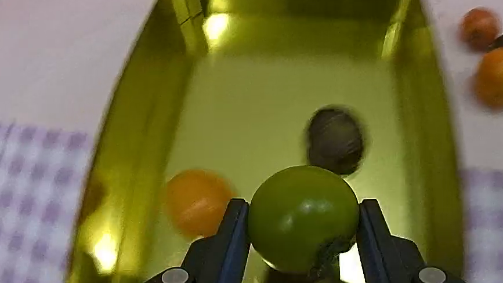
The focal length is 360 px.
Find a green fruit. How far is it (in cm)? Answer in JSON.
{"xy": [304, 209], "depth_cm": 10.5}
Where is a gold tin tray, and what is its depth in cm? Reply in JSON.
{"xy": [236, 54], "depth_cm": 25.0}
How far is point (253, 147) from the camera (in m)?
0.214
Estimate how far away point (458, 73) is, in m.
0.248
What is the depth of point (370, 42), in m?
0.257
